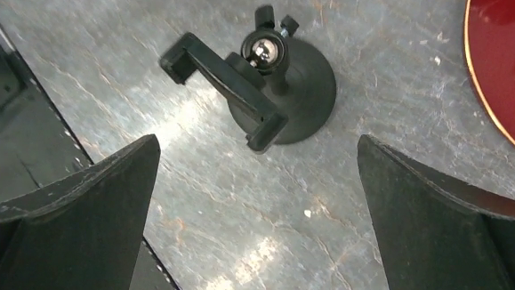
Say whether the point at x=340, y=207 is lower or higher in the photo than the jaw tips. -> lower
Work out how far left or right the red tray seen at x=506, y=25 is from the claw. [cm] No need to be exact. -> right: 25
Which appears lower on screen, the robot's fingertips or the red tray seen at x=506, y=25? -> the robot's fingertips
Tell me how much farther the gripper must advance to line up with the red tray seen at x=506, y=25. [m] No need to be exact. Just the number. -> 0.20
